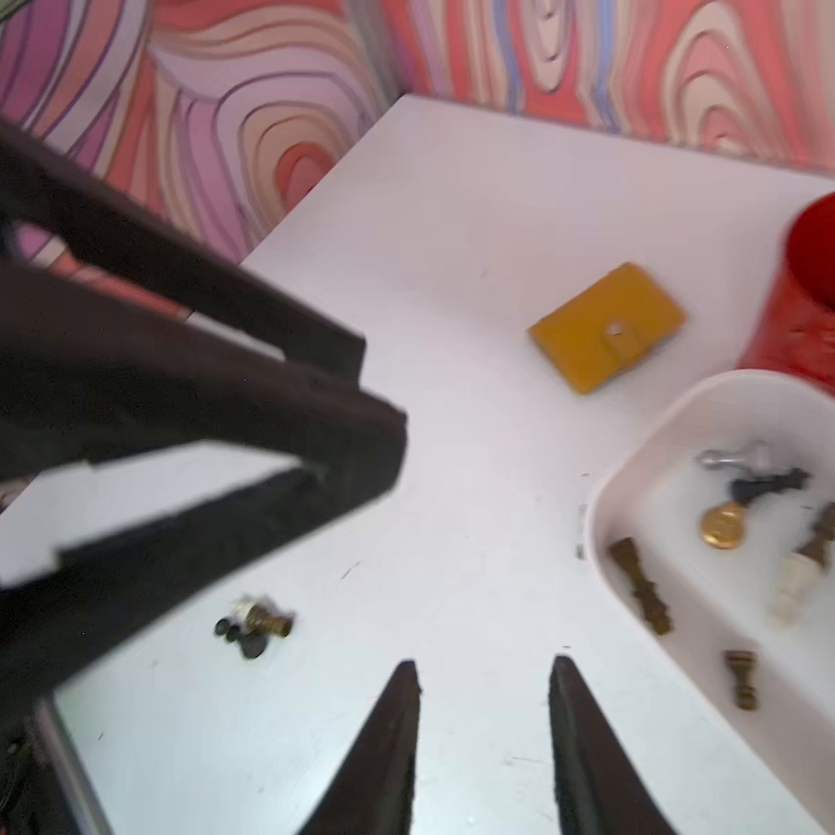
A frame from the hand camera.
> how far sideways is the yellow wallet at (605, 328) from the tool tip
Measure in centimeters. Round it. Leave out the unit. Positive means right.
9
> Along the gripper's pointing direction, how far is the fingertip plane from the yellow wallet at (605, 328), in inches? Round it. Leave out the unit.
12
